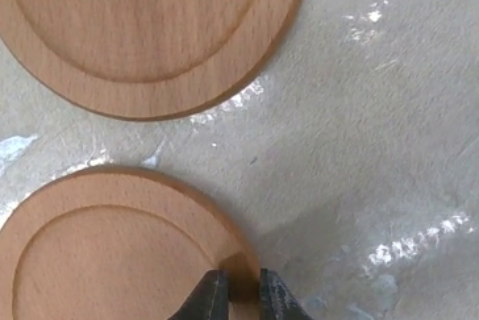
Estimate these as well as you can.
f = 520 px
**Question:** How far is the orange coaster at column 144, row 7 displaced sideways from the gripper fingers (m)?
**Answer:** Left 0.027 m

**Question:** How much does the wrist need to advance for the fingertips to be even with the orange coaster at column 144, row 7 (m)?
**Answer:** Around 0.049 m

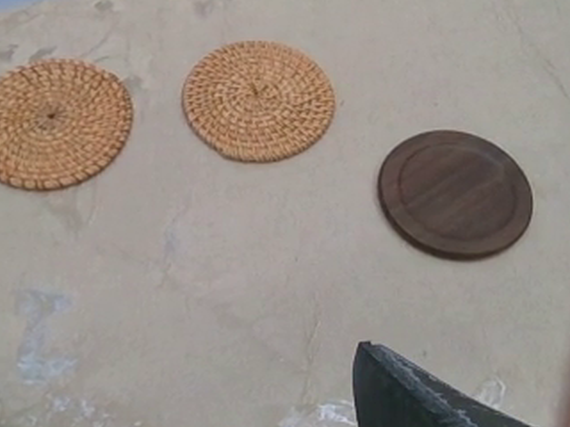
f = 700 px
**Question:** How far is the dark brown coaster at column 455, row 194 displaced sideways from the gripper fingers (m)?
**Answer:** Right 0.166 m

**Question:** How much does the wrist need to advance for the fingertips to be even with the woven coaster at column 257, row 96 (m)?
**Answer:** Around 0.294 m

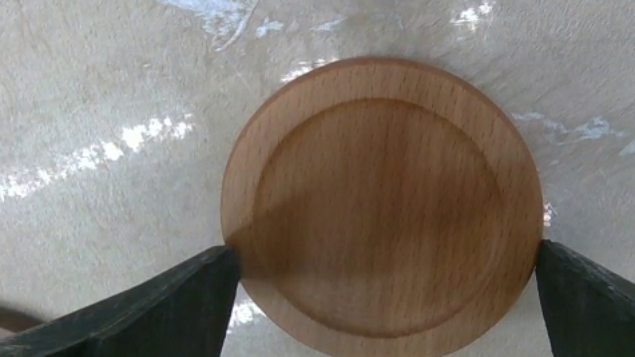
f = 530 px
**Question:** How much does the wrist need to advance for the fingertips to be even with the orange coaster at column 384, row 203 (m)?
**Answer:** Around 0.009 m

